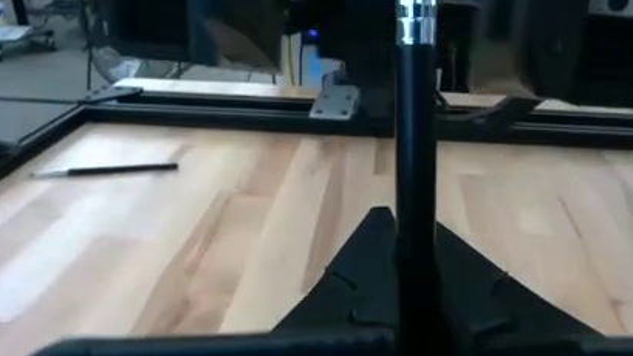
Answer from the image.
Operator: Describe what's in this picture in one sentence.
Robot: A wrist or gripper camera looks over a light wood tabletop with a thin dark brush-like stick lying on the left, a black rod with a silver band upright in front of the dark gripper, and a black frame along the back.
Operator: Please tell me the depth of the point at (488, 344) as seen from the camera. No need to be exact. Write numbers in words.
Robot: Six centimetres.
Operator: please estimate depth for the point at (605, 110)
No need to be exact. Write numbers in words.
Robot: Sixty-one centimetres.
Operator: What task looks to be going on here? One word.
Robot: Grasping
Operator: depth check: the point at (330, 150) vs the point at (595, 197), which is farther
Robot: The point at (330, 150).
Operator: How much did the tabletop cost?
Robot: Can't tell the tabletop's price from a photo.
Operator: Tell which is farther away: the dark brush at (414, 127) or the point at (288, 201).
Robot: The point at (288, 201).
